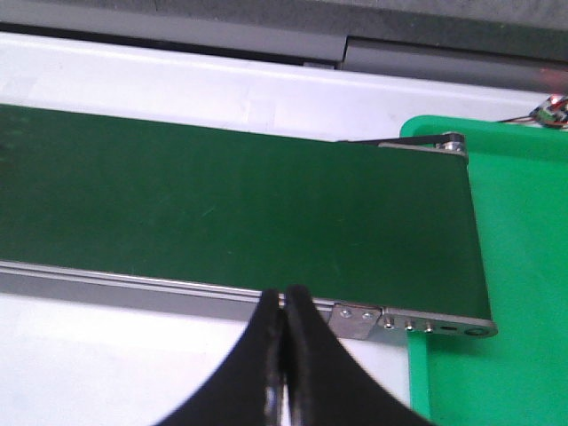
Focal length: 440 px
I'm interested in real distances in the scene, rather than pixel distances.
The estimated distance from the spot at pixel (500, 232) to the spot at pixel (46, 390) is 16.3 inches.
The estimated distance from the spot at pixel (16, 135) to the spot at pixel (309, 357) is 15.1 inches.
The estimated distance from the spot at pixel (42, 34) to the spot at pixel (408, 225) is 19.9 inches.
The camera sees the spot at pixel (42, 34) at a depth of 21.7 inches.
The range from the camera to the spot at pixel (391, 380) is 13.6 inches.
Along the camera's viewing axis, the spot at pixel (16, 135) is 14.8 inches out.
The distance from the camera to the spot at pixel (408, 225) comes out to 13.6 inches.
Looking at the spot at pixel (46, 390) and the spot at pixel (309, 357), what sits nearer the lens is the spot at pixel (309, 357).
